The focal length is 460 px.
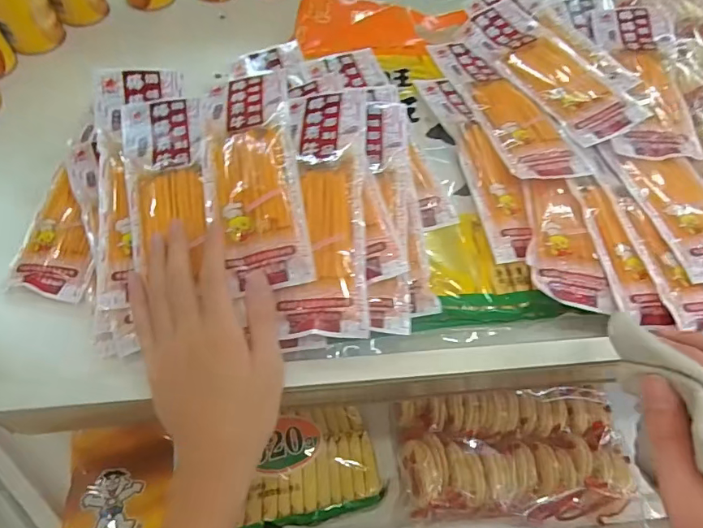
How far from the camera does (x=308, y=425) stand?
602 mm

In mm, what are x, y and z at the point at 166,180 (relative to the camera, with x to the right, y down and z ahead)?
(-157, -71, 392)

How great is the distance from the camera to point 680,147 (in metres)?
0.448

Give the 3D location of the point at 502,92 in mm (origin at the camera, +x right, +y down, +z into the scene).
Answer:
(162, -184, 492)

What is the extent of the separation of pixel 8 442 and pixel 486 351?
607mm

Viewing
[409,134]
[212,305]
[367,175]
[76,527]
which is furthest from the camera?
[76,527]

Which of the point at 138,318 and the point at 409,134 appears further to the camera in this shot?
the point at 409,134

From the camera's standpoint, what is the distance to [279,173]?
0.381 m

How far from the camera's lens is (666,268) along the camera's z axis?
385 mm

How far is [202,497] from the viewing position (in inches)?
11.22

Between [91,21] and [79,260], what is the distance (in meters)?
0.373

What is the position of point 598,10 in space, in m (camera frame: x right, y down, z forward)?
(0.302, -0.309, 0.562)

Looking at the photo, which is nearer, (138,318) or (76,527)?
(138,318)

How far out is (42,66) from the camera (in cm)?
58.1

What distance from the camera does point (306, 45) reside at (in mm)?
563

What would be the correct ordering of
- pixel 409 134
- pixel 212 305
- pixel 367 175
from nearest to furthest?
pixel 212 305 → pixel 367 175 → pixel 409 134

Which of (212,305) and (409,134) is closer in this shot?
(212,305)

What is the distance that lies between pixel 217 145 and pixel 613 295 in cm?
35.7

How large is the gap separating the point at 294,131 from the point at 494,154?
0.194 metres

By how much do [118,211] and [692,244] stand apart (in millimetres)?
490

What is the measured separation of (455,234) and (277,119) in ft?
0.618

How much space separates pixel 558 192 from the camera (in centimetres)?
43.0

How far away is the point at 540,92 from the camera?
49.1 centimetres
